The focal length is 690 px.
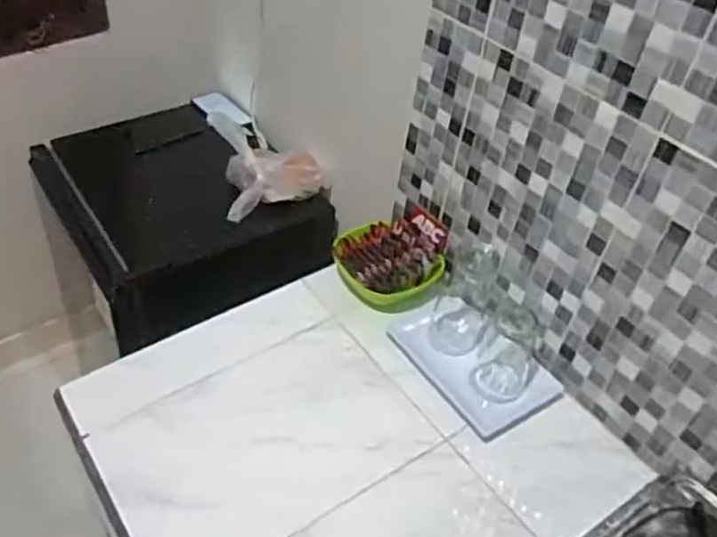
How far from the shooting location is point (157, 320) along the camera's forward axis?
1.147 metres

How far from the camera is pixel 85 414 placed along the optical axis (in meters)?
0.870

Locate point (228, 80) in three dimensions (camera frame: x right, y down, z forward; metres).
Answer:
(-0.271, -0.389, 1.407)

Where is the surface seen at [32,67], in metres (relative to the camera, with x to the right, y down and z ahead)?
(-0.724, -0.447, 1.463)

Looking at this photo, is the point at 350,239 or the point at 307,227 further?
the point at 307,227

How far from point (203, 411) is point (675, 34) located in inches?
26.93

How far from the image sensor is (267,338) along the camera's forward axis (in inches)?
39.29

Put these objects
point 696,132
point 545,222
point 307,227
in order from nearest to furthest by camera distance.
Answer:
point 696,132 < point 545,222 < point 307,227

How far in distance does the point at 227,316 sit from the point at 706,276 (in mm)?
612

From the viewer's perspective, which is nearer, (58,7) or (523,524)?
(523,524)

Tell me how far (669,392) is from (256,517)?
1.637 ft

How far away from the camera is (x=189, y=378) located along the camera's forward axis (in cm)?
93.4

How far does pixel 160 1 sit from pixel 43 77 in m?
0.317

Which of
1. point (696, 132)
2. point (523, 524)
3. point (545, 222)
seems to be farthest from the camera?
point (545, 222)

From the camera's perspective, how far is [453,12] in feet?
2.891

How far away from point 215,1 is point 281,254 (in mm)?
689

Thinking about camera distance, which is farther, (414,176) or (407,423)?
(414,176)

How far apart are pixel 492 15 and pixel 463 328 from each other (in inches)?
16.98

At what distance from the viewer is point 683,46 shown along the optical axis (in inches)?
26.93

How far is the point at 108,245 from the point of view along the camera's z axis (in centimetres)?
112.8

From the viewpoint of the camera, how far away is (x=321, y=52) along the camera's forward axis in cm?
129.7

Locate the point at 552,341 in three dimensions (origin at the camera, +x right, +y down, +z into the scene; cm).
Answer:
(25.7, 9.7, 97.1)

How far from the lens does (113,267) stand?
1115 mm
